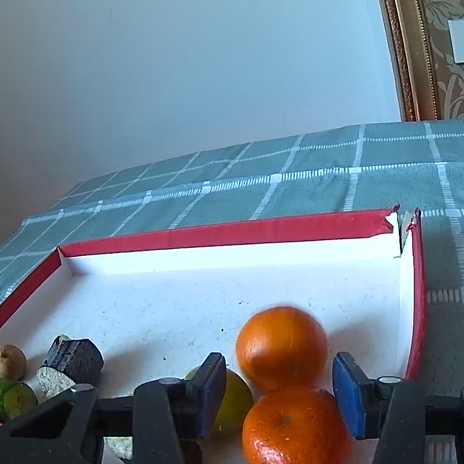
> For a robot that picked up the orange at pixel (x=281, y=348), which way would it carry it to reach the red shallow box at pixel (x=159, y=299), left or right in the frame?
Left.
> is the orange at pixel (x=281, y=348) closer to the camera than the red shallow box at pixel (x=159, y=299) or farther? one word please
Closer.
> Is the orange at pixel (x=281, y=348) thinner than 24 mm across?
Nope.
